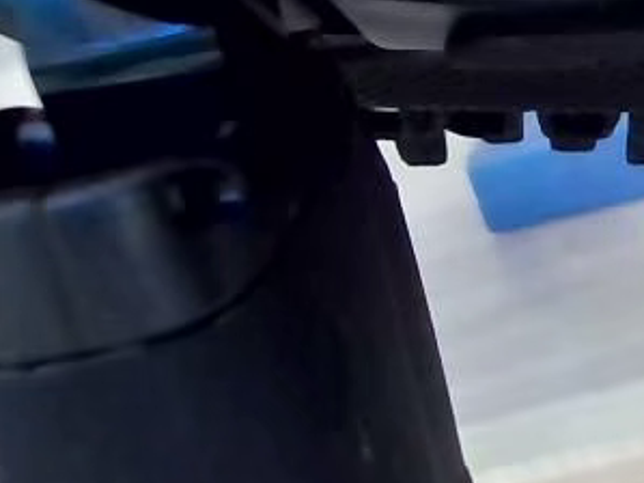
The scene depth at the surface at (565,83) is 7 centimeters.
Between the surface at (67,221) and the surface at (362,102), the one that lies farther from the camera is the surface at (362,102).
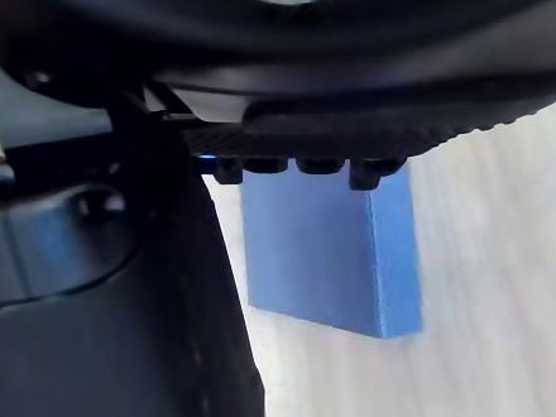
The scene depth at the surface at (436,398) is 25 centimeters.
Between the surface at (531,393) and the surface at (353,61), the one that lies farther from the camera is the surface at (531,393).
